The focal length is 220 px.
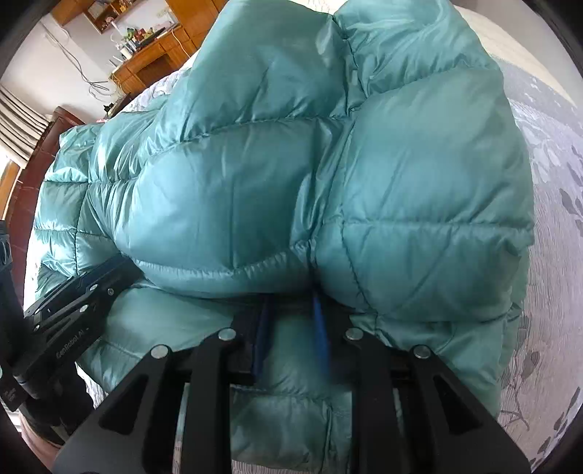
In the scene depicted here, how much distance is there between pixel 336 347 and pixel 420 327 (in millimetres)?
39

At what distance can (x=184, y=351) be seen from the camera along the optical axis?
0.227ft

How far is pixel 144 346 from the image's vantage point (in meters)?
0.085

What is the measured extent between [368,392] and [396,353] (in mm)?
25

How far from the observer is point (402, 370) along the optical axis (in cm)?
6.1

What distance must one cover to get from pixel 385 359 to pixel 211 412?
2.24 inches

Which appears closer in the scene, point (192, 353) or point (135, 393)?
point (135, 393)

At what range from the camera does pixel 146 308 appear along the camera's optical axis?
0.104 metres

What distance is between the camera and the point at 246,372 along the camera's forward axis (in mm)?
62

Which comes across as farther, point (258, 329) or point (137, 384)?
point (258, 329)

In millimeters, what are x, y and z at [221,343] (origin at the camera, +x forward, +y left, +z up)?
(71, 25, -37)

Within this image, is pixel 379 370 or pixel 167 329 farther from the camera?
pixel 167 329

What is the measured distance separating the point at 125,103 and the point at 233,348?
9.386 feet

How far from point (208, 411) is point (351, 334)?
5.6 centimetres

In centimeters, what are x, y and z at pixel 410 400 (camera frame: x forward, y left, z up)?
(5.3, -4.1, -5.5)

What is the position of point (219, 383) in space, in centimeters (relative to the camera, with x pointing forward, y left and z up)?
(5.5, 2.1, -4.3)

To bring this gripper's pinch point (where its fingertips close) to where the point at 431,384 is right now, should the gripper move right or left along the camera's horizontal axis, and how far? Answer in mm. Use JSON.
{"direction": "right", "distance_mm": 45}

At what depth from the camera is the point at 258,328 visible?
82 mm

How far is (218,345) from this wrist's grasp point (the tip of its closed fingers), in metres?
0.065

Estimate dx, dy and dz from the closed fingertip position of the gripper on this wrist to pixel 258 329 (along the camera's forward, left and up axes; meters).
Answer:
(-0.047, 0.013, 0.001)

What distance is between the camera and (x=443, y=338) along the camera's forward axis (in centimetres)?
7.0

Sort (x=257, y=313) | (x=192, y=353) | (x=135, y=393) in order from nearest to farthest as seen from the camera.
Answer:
(x=135, y=393) < (x=192, y=353) < (x=257, y=313)

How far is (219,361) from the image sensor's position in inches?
2.49

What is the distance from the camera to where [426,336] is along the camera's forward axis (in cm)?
7.5

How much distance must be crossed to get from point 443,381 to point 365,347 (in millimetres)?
33

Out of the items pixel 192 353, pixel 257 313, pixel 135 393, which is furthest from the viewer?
pixel 257 313
